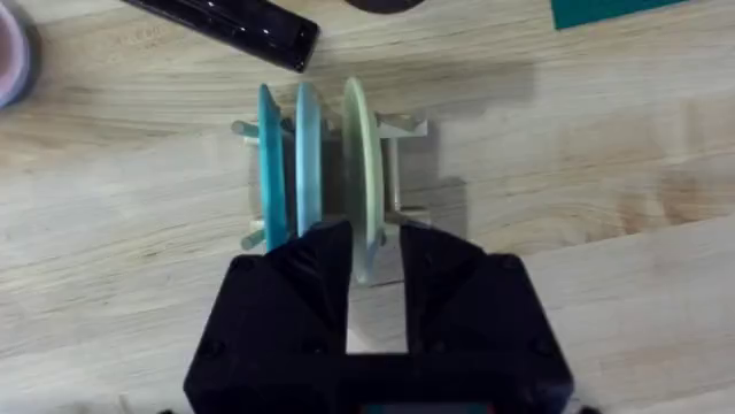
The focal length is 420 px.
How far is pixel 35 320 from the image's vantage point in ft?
1.021

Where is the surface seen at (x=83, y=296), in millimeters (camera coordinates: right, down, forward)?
(-214, 70, 310)

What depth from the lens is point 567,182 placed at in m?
0.310

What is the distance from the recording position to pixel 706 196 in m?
0.313

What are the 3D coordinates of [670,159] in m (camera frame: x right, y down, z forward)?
(0.220, -0.031, 0.310)

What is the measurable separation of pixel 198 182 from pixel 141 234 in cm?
5.7

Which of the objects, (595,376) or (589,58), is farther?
(595,376)

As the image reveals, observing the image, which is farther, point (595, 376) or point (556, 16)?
point (595, 376)

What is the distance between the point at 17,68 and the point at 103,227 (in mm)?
118

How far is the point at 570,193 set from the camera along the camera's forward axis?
12.24 inches

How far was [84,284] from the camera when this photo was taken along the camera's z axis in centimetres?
31.0

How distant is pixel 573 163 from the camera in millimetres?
309

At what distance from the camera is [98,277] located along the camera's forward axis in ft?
1.015

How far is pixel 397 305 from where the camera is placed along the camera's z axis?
31.6cm

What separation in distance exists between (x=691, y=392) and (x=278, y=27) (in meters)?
0.413

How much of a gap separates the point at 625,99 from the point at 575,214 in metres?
0.090

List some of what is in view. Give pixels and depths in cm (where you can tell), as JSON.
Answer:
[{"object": "pale yellow-green plate", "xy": [358, 173]}, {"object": "rack", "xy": [396, 129], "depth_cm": 28.6}]
